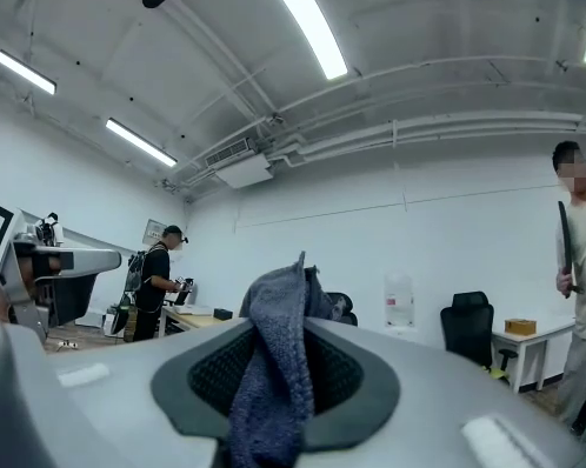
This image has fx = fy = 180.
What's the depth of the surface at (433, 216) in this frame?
1.69 meters from the camera.
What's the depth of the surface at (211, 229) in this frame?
3.39 meters from the camera.
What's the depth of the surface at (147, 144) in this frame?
1.89 meters from the camera.
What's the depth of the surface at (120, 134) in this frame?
1.58 meters from the camera.
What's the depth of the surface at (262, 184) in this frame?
3.11 meters from the camera.
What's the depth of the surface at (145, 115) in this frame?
1.92 meters from the camera.
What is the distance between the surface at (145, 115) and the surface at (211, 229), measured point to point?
roughly 2.41 meters
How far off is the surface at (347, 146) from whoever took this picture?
Approximately 1.94 meters.
